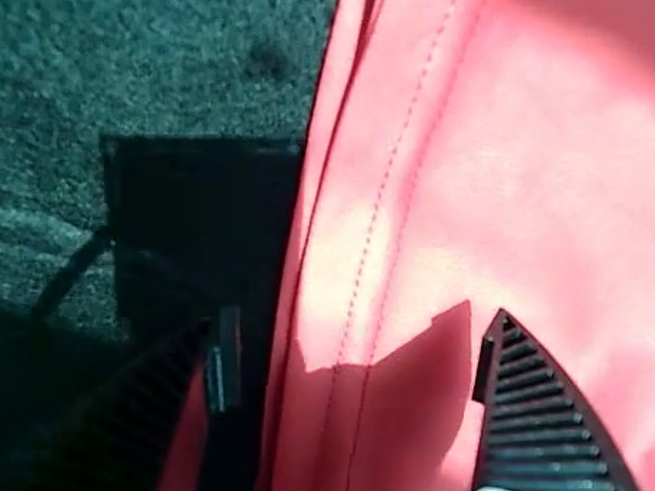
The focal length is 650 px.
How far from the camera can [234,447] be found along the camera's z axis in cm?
15.4

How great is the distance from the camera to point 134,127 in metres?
0.124

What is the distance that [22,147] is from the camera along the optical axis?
12.4 cm

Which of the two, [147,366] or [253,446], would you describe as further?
[253,446]

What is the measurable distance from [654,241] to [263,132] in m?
0.080

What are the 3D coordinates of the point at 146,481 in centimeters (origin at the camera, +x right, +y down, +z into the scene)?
(-2.4, 3.1, 8.4)

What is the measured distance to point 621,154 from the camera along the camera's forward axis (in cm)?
12.7

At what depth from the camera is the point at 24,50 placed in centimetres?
11.7

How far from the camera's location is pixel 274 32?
12.0 cm

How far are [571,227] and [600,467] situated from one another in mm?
54

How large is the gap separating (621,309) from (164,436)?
9.5 centimetres

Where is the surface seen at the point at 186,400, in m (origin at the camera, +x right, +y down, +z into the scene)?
(-0.022, 0.024, 0.101)

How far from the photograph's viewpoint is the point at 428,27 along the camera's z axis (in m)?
0.110

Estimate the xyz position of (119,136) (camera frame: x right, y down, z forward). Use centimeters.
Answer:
(-4.1, -2.1, 12.4)

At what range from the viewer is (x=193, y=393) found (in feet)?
0.348

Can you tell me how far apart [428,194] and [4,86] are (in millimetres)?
83

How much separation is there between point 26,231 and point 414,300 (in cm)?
8.0

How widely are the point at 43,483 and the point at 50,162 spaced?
68 millimetres

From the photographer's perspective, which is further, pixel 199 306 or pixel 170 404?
pixel 199 306

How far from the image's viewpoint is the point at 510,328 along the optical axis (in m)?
0.121
